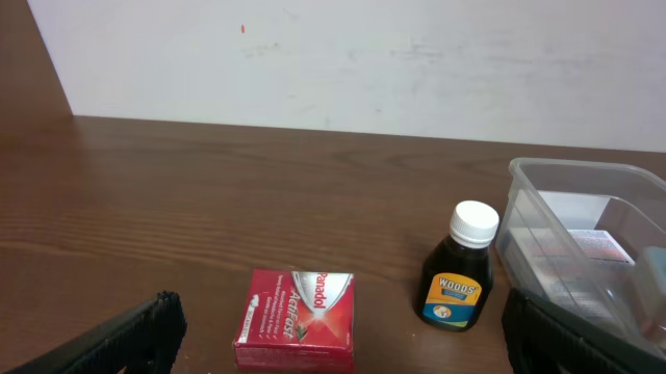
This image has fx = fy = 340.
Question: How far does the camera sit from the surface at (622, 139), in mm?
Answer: 590

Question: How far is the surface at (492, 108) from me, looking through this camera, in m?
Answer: 0.580

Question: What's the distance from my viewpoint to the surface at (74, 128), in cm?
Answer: 60.2

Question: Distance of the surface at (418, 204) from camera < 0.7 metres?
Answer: yes

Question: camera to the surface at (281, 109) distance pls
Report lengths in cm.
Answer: 61.2

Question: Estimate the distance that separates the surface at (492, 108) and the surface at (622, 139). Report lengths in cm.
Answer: 24.2

